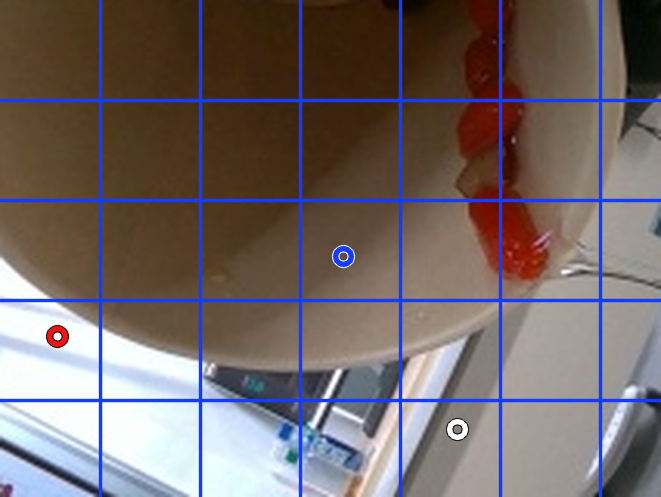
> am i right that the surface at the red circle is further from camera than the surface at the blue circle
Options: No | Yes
Yes
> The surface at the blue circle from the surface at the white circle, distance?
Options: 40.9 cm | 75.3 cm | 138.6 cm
138.6 cm
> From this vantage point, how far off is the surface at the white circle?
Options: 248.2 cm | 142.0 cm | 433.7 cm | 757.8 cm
142.0 cm
